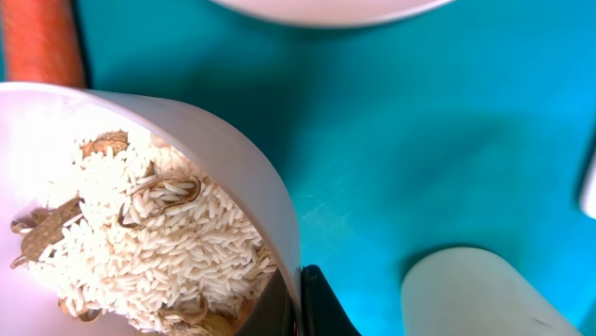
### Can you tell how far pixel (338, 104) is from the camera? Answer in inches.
5 inches.

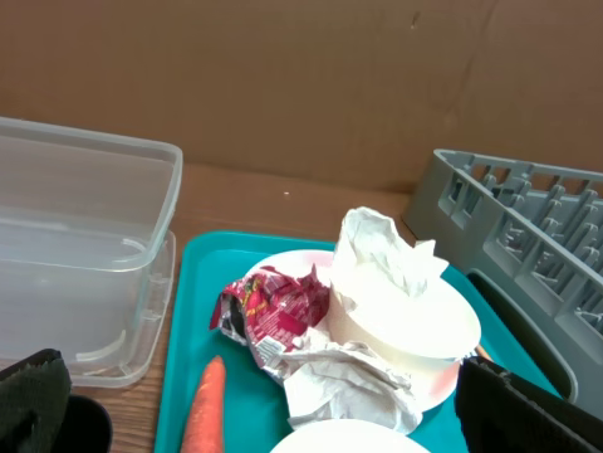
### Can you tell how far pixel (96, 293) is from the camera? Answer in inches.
9 inches.

